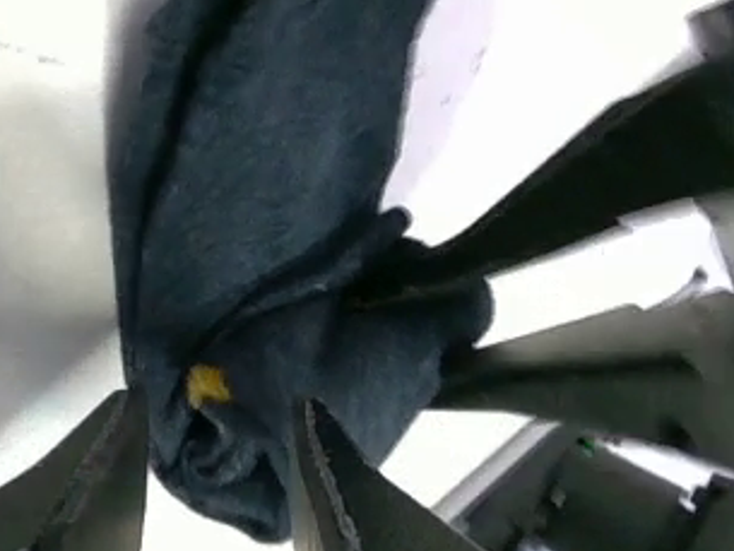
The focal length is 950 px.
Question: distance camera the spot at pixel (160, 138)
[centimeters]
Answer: It's roughly 15.3 cm from the lens.

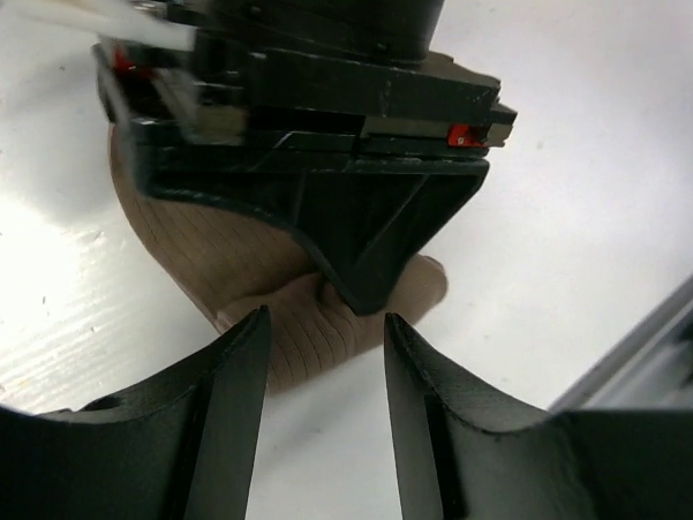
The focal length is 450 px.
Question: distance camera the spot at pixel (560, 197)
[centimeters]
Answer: It's roughly 27.2 cm from the lens.

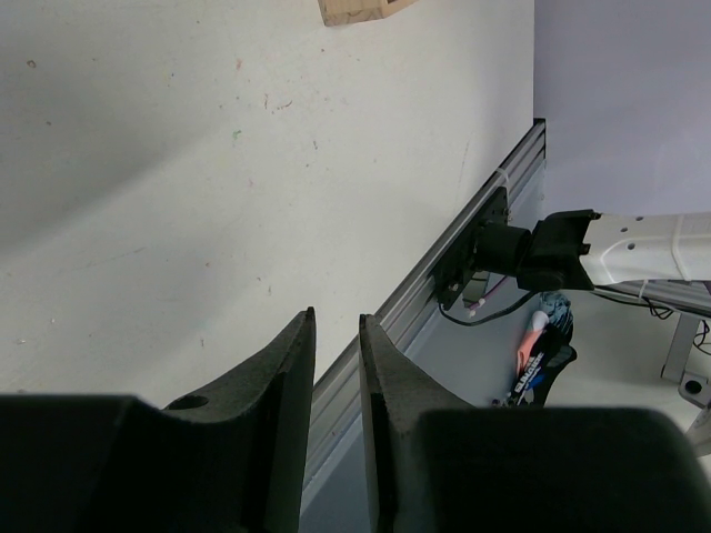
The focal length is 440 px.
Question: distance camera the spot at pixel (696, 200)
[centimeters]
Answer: It's roughly 65.4 cm from the lens.

